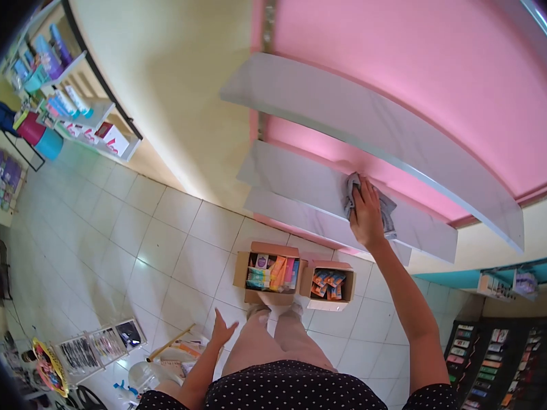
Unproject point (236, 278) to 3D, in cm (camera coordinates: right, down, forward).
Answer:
(-20.7, 40.6, 110.8)

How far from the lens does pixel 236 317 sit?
3.566 ft

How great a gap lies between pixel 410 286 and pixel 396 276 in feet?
0.118

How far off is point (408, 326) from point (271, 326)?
891 mm

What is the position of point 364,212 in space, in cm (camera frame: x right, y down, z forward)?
(18.2, 1.5, 39.6)

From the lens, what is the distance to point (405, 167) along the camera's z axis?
0.203 m

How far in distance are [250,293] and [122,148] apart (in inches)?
36.65

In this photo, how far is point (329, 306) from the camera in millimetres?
1025

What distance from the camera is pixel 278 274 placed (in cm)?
106.3

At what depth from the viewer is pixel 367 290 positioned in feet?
3.947

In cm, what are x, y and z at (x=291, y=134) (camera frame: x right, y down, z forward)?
(3.9, -15.8, 45.0)

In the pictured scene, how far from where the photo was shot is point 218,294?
113.2 cm

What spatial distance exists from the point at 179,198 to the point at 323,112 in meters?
1.258

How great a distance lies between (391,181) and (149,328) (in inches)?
59.08

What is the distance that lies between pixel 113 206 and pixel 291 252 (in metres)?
1.302

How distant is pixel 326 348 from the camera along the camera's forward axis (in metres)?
1.101

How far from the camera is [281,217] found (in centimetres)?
67.5

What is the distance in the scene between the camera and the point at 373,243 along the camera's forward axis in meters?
0.379
